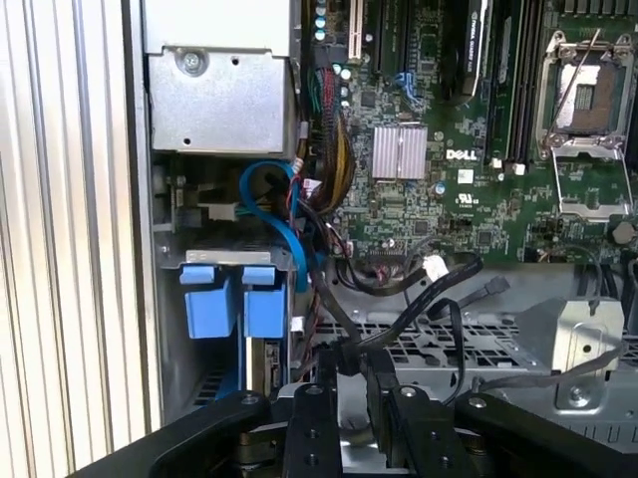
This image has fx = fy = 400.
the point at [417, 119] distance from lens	0.32m
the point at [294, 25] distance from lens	0.19m
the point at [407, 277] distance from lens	0.33m
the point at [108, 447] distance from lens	0.40m
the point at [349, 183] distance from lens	0.26m
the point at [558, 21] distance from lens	0.31m
